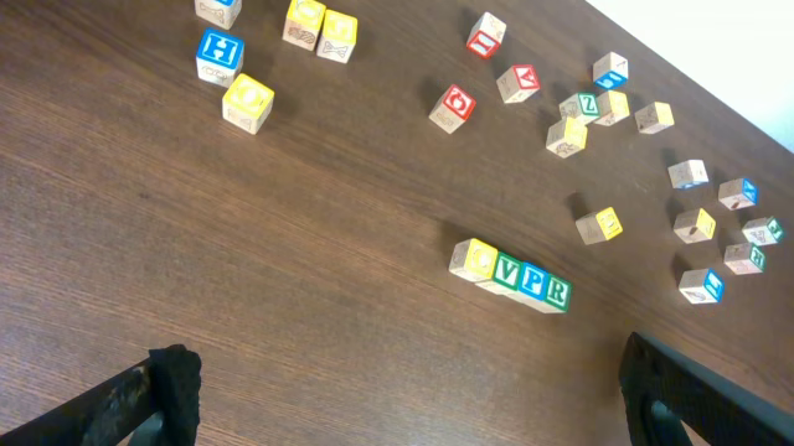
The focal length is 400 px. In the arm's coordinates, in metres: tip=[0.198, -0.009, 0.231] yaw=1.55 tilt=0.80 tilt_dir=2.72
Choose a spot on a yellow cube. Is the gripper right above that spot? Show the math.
Yellow cube: at (249, 97)
Where the gripper would land: (278, 343)
Offset right in the picture ≈ -0.042 m
Offset up in the picture ≈ 0.189 m
Picture right, in the arm's axes = (cos(yaw), sin(yaw)) = (cos(1.55), sin(1.55)) = (0.021, 1.000)
Picture up, in the arm's axes = (-sin(yaw), cos(yaw)) = (-1.000, 0.021)
Move = offset right * picture right + offset up * picture up = -0.042 * (0.021, 1.000) + 0.189 * (-1.000, 0.021) = (-0.190, -0.038) m
New position = tip + move = (0.198, -0.009) + (-0.190, -0.038) = (0.008, -0.047) m
Length of the move = sqrt((-0.190)^2 + (-0.038)^2) = 0.194 m
Lined up (within 0.02 m)? 0.194 >= 0.02, so no
